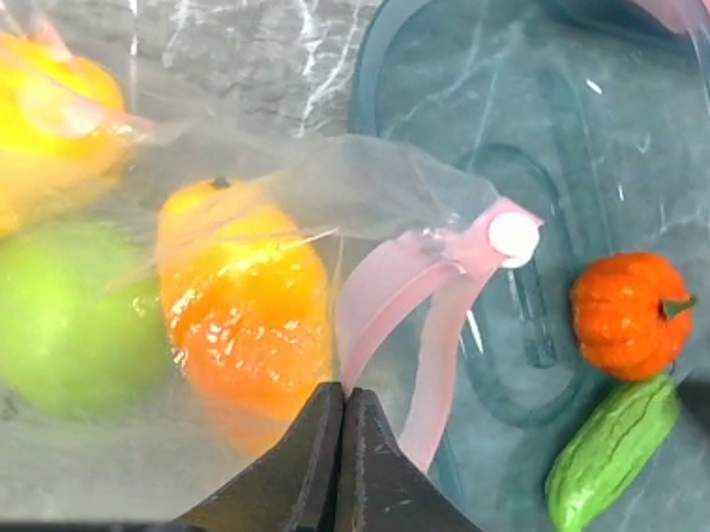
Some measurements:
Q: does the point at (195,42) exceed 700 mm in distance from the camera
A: no
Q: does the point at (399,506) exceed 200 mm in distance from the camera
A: no
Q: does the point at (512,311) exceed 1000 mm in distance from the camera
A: no
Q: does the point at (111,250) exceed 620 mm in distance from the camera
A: no
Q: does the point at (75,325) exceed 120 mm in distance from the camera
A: yes
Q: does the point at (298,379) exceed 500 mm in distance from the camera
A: no
